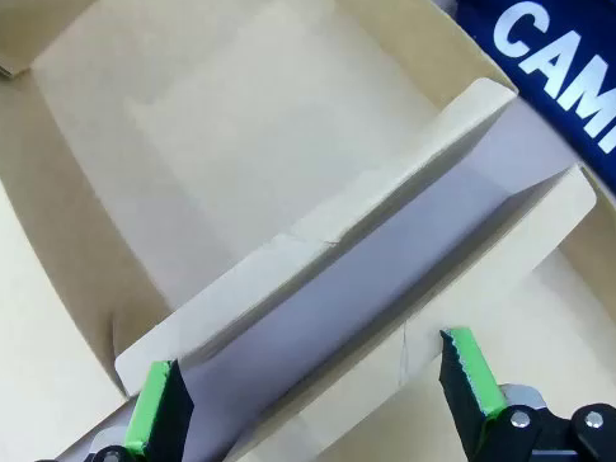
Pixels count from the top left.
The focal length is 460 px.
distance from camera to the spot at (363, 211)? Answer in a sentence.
The spot at (363, 211) has a depth from the camera of 15.1 cm.

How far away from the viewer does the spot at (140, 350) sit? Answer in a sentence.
The spot at (140, 350) has a depth from the camera of 15.6 cm.

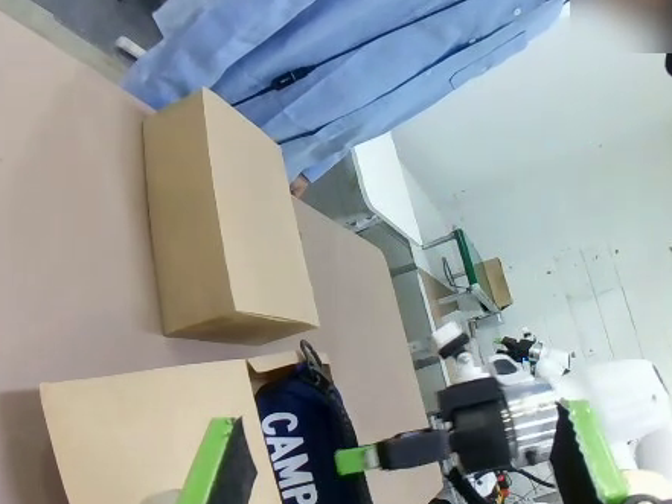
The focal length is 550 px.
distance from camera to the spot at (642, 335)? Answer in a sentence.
The spot at (642, 335) has a depth from the camera of 310.6 cm.

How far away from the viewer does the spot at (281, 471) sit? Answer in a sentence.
The spot at (281, 471) has a depth from the camera of 51.4 cm.

